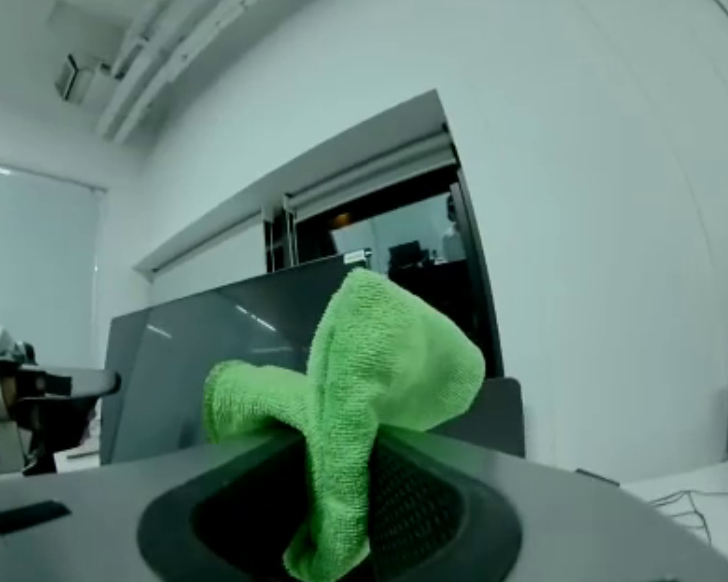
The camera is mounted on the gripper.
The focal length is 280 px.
What's the z-distance of the spot at x=112, y=235 from the camera?
61.8 inches
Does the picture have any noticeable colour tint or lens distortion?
Yes, it has a cool greenish tint and a wide-angle look that makes the room appear tilted and curved.
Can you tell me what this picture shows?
A bright green cloth sits bunched up in the dark gripper at the front, with a large dark panel, a window and pale walls behind it in an indoor room.
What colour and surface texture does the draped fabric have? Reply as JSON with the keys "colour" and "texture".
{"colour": "green", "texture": "fuzzy, like terry towelling"}
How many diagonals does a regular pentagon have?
A regular pentagon has five diagonals.
